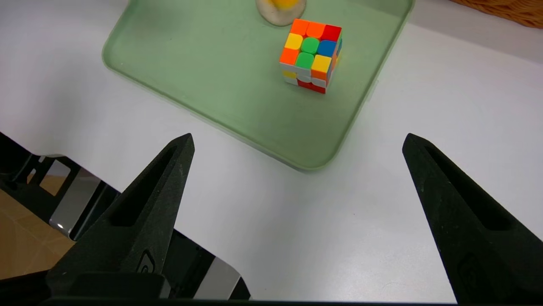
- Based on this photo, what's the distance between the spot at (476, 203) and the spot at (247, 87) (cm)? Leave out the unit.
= 31.7
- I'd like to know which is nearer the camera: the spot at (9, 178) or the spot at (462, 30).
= spot at (462, 30)
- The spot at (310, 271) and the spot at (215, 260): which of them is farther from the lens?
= spot at (215, 260)
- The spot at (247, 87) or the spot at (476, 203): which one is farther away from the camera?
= spot at (247, 87)
